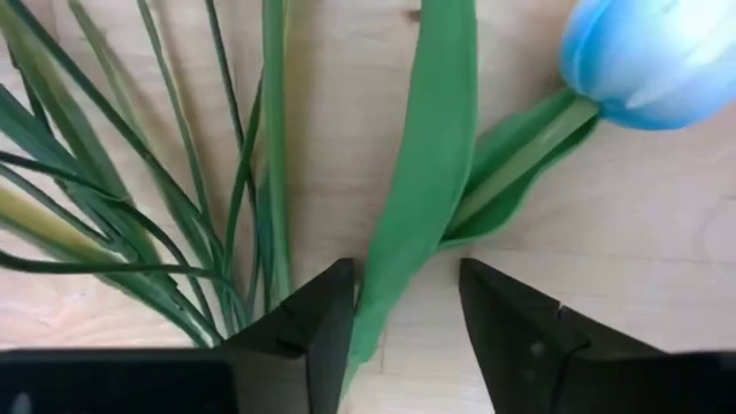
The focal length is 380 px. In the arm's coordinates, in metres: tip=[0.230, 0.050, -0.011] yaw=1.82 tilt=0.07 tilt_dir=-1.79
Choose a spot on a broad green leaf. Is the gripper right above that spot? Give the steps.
Broad green leaf: pixel (420, 197)
Spot straight below the gripper: (405, 272)
Offset right in the image ≈ 0.002 m
Offset up in the image ≈ 0.025 m
Image right, in the arm's axes = (cos(yaw), sin(yaw)) = (cos(1.82), sin(1.82)) = (-0.247, 0.969)
Image up, in the arm's axes = (-sin(yaw), cos(yaw)) = (-0.969, -0.247)
Move = offset right * image right + offset up * image up = 0.002 * (-0.247, 0.969) + 0.025 * (-0.969, -0.247) = (-0.025, -0.004) m
Goal = tip + move = (0.230, 0.050) + (-0.025, -0.004) = (0.205, 0.046) m
Length of the move = sqrt((-0.025)^2 + (-0.004)^2) = 0.025 m
Lined up (within 0.02 m)? 0.025 >= 0.02, so no
